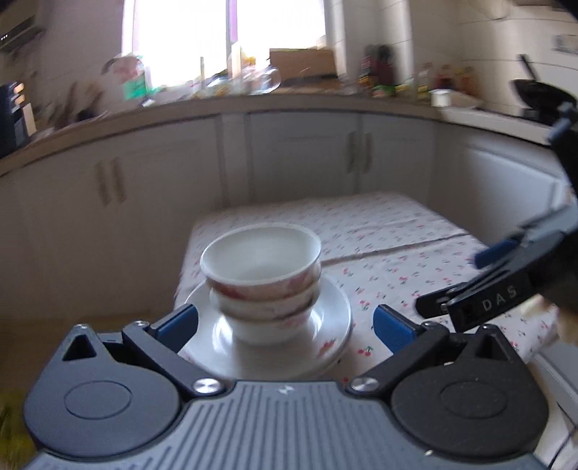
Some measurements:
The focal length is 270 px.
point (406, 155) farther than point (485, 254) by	69.9 cm
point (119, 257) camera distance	80.9 cm
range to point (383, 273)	38.8 cm
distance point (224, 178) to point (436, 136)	83.5 cm
